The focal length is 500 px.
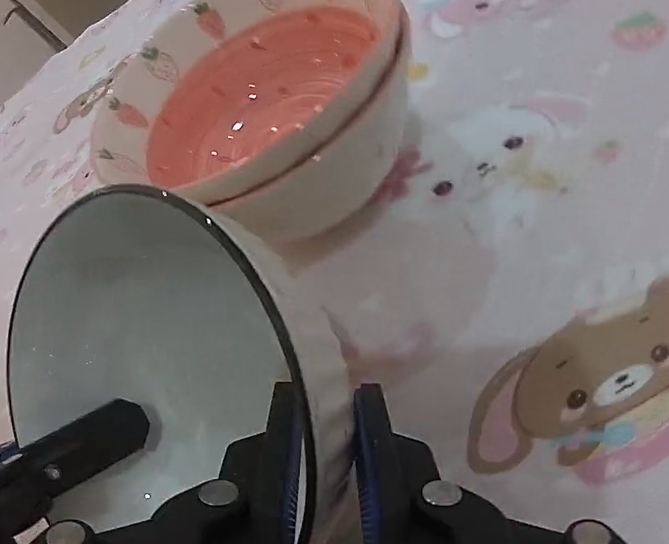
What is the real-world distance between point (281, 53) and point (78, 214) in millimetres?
127

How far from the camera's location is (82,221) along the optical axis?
12.2 centimetres

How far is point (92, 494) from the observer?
0.452ft

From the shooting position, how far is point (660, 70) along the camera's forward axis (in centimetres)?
16.5

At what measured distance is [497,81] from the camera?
0.196 m

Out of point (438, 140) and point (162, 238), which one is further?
point (438, 140)

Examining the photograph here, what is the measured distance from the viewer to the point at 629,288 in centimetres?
13.8

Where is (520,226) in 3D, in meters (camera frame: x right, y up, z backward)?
(0.065, 0.016, -0.164)

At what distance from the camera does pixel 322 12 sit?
0.614 ft

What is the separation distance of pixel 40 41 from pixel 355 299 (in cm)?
168.6

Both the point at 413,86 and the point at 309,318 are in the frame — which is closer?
the point at 309,318

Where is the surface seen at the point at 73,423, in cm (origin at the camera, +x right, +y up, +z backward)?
(-8.2, -4.8, -13.5)

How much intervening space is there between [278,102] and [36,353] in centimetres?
14.4

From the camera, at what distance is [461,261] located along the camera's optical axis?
167mm

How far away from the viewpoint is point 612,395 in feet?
0.416

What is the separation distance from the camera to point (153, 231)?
4.89 inches

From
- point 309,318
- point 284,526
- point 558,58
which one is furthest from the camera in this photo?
point 558,58

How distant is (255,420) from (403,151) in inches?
4.81

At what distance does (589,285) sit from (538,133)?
0.217ft

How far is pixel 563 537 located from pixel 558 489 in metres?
0.063

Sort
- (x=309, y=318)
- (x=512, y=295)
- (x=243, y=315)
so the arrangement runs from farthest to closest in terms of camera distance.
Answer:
(x=512, y=295) → (x=243, y=315) → (x=309, y=318)

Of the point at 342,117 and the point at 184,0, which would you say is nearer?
the point at 342,117

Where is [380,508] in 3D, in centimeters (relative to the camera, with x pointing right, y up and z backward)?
(0.8, -4.0, -7.7)
